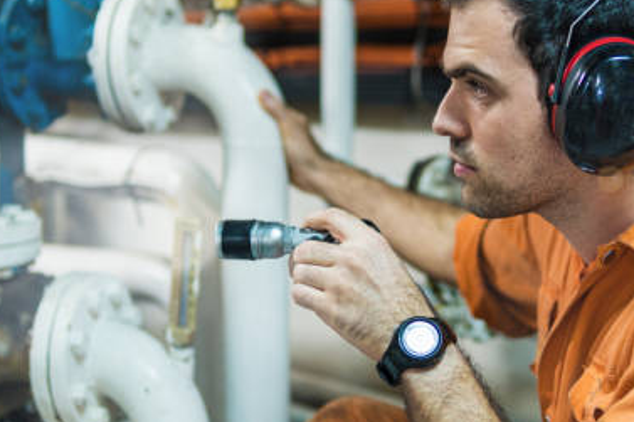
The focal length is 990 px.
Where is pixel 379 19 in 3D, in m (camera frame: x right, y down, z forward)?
(0.12, -0.36, 1.83)

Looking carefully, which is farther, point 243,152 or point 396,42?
point 396,42

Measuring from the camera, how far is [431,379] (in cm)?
91

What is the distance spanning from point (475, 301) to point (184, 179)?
64 centimetres

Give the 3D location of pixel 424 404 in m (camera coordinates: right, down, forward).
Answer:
(0.10, 0.18, 0.91)

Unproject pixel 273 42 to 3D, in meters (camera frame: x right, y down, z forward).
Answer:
(-0.09, -0.35, 2.06)

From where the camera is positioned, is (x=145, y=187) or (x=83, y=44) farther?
(x=145, y=187)

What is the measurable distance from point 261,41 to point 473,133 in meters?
1.11

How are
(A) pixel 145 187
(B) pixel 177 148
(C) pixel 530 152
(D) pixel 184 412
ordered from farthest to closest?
(B) pixel 177 148
(A) pixel 145 187
(D) pixel 184 412
(C) pixel 530 152

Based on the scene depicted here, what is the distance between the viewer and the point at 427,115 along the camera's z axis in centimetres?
181

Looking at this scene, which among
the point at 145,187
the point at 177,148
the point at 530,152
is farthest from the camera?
the point at 177,148

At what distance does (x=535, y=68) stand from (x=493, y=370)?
0.89 m

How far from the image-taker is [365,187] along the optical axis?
149 cm

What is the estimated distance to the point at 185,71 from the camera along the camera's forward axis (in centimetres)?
140

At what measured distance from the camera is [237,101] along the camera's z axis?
1409 millimetres

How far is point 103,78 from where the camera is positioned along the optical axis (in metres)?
1.39

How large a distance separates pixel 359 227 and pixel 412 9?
869mm

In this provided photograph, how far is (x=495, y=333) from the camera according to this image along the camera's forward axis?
5.42 feet

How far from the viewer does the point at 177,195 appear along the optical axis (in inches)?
71.0

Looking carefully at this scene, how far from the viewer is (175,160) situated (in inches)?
72.2

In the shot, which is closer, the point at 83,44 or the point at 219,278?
the point at 83,44

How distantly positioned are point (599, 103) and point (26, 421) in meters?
0.87

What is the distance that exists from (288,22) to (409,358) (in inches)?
48.5
